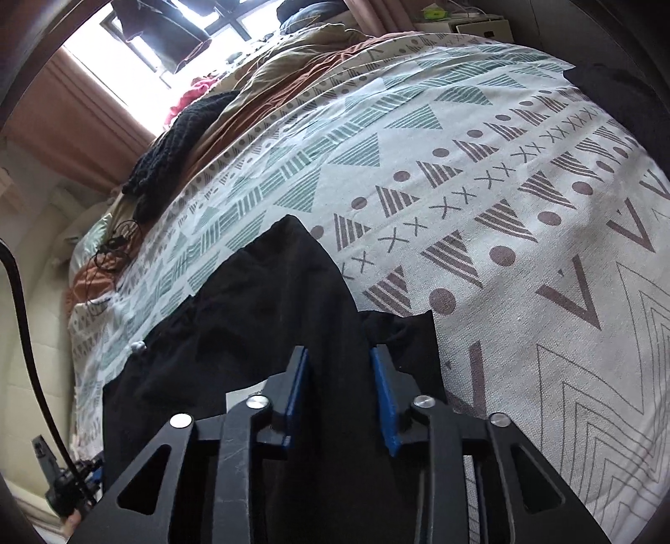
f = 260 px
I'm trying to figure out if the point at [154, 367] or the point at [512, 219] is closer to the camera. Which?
The point at [512, 219].
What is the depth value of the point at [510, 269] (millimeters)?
119 mm.
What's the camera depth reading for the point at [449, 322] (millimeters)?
128 mm.
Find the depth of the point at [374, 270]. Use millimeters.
169 mm.
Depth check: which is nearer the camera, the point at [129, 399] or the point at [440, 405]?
The point at [440, 405].
